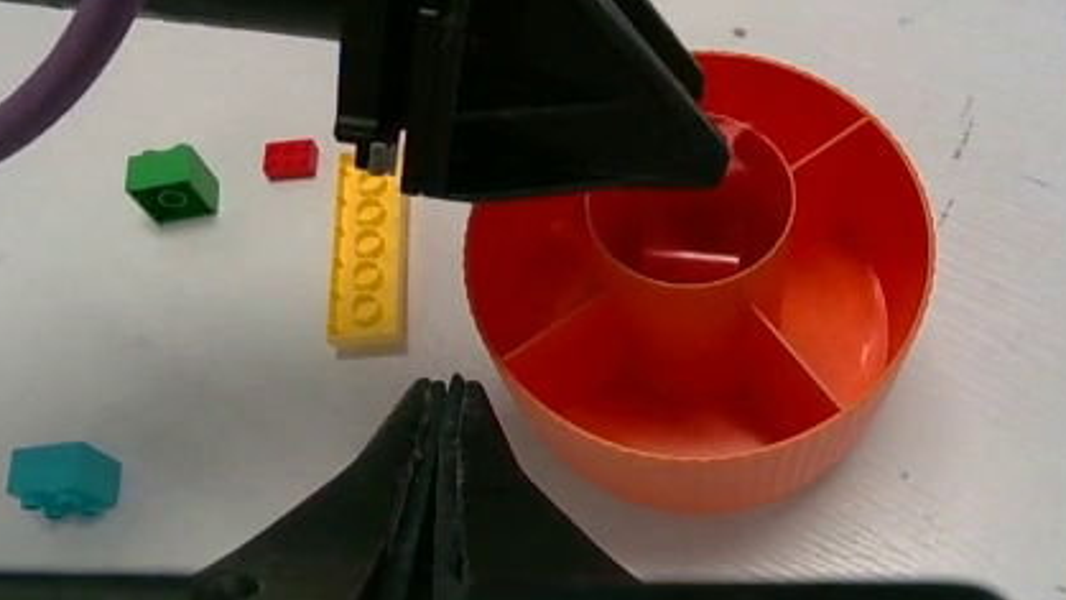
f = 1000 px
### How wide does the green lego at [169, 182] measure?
3.9 centimeters

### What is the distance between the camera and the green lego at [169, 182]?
45.4 centimeters

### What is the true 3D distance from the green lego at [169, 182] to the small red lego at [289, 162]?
5.6 centimeters

